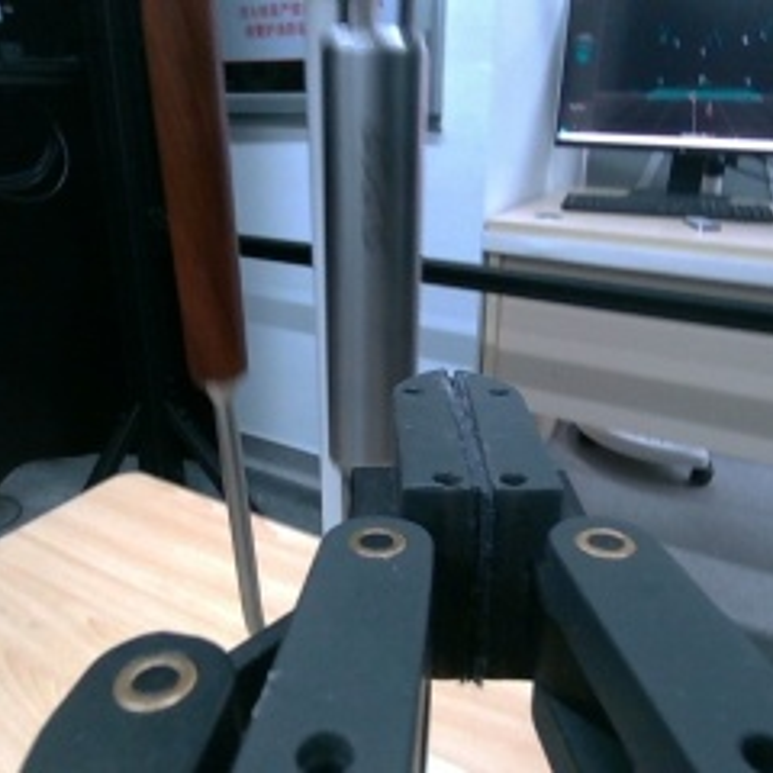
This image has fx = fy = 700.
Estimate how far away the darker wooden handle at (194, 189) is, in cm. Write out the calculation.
True size ~ 1.6 cm
Endpoints: (165, 193), (229, 185)
Size in the image = sqrt((229 - 165)**2 + (193 - 185)**2) = 64 px
Distance from the camera = focal length * true size / size in the image = 700 * 1.6 / 64 = 17.5 cm
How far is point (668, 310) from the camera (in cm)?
101.1
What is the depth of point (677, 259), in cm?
124.2
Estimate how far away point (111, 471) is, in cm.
162.5
